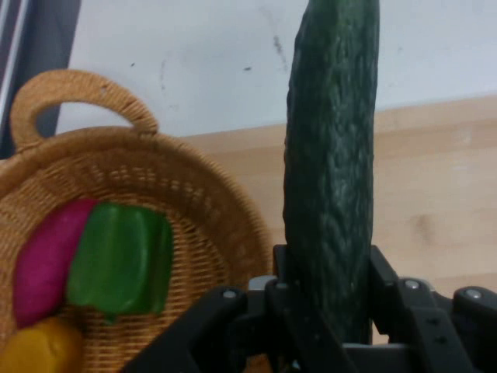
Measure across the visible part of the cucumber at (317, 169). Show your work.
True span ~ 3.0 cm
Edges: (285, 169), (373, 171)
Apparent span = sqrt((373 - 285)**2 + (171 - 169)**2) = 88 px
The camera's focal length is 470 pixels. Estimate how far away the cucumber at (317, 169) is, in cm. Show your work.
Depth = focal length * true span / apparent span = 470 * 3.0 / 88 = 16.0 cm
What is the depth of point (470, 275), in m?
0.34
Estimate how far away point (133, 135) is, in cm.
33.2
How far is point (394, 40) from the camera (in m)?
0.41
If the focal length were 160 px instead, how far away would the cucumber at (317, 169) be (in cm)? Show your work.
Depth = focal length * true span / apparent span = 160 * 3.0 / 88 = 5.5 cm
